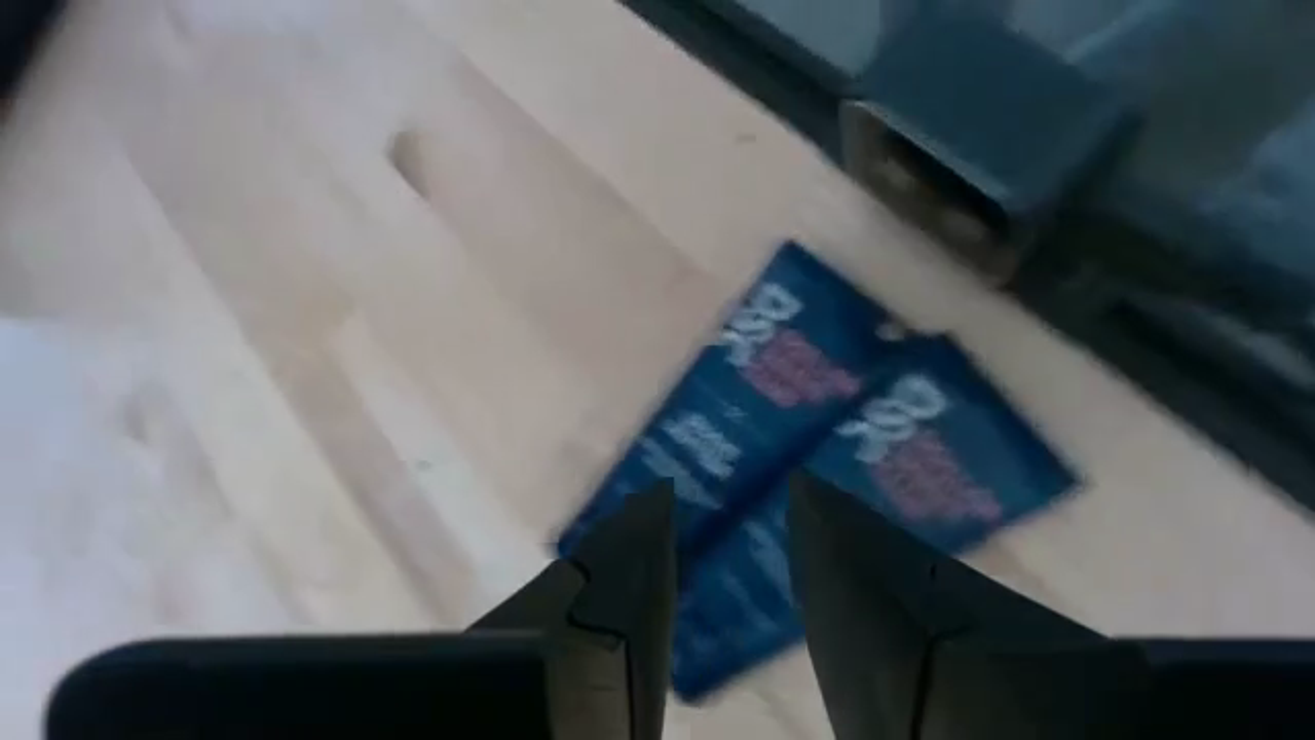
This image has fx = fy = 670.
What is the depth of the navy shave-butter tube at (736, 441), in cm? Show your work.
True size ≈ 3.4 cm
Opposite edges: (671, 392), (777, 472)
Size in pixels = √((777 − 671)² + (472 − 392)²) = 133 px
Depth = focal length × true size / size in pixels = 670 × 3.4 / 133 = 17.1 cm
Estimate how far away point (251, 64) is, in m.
0.270
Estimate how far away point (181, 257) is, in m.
0.275
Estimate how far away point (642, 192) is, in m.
0.196
